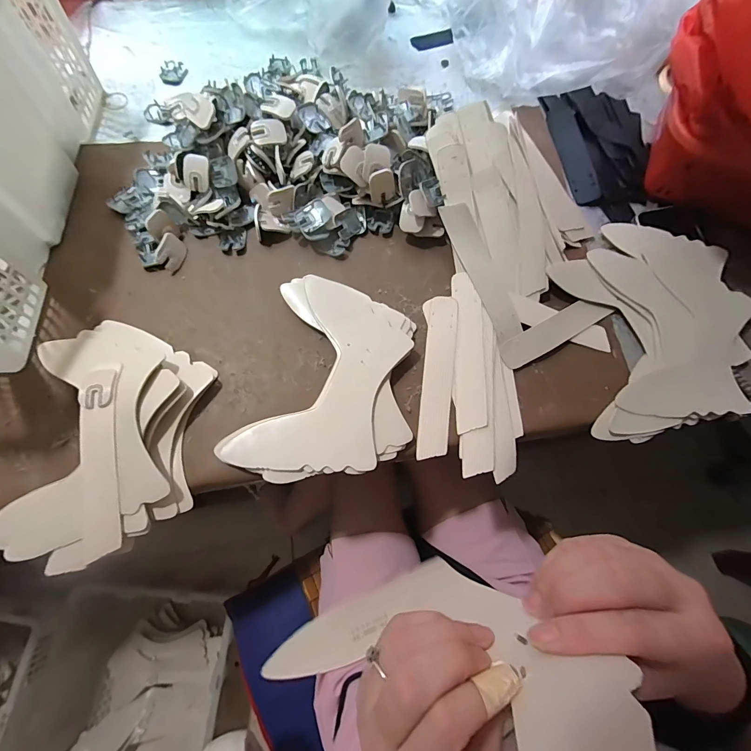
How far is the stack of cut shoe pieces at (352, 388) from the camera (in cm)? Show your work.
Endpoints: (309, 275), (309, 478)
Physical size ≈ 21.5 cm
Size in the image = 478 − 275 = 203 px
Focal length ≈ 360 px
Distance = focal length × physical size ÷ size in the image = 360 × 21.5 ÷ 203 = 38.1 cm
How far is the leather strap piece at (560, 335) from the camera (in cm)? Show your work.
Endpoints: (504, 363), (611, 309)
Physical size ≈ 14.1 cm
Size in the image = √((611 − 504)² + (363 − 309)²) = 120 px
Distance = focal length × physical size ÷ size in the image = 360 × 14.1 ÷ 120 = 42.3 cm
